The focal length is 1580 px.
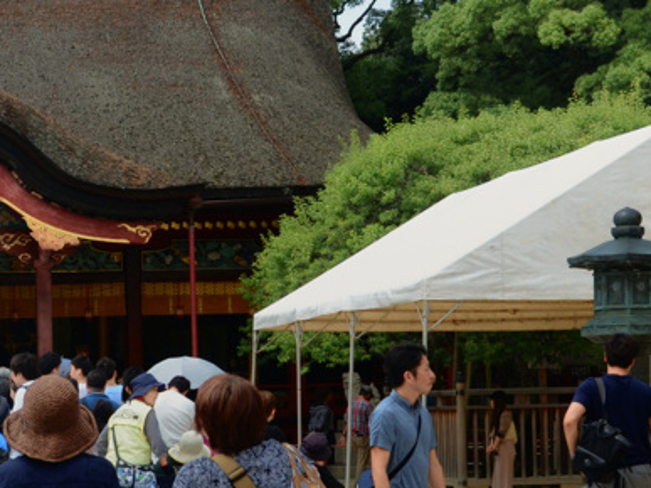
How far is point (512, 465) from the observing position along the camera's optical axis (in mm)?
18011

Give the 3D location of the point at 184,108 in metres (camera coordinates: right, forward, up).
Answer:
(-2.22, 24.89, 2.13)

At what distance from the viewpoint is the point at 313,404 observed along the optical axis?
24942mm

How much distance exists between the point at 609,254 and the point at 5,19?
16309mm

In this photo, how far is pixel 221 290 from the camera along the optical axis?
24548 millimetres

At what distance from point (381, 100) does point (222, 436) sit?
28779mm

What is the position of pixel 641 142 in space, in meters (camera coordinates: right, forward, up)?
(2.53, 13.32, 0.81)

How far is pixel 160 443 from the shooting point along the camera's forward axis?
11.0m

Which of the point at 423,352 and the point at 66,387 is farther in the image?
the point at 423,352

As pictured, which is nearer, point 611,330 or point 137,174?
point 611,330

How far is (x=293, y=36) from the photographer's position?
2749cm

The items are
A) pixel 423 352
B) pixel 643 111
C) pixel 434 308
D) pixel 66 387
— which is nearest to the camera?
pixel 66 387

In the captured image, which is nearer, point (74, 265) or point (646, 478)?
point (646, 478)

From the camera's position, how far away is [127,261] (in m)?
24.0

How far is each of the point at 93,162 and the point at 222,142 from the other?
142 inches

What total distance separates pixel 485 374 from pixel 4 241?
673 centimetres

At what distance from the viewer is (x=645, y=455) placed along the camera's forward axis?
922 cm

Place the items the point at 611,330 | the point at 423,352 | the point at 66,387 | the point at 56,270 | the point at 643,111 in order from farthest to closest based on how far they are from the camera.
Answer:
the point at 56,270 > the point at 643,111 > the point at 611,330 > the point at 423,352 > the point at 66,387

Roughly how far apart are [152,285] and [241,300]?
55.7 inches

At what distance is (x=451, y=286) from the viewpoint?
1236 centimetres

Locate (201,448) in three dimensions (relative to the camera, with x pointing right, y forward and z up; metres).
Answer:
(-0.80, 10.14, -1.32)

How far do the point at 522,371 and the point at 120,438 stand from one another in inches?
404

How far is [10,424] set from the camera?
5014 millimetres
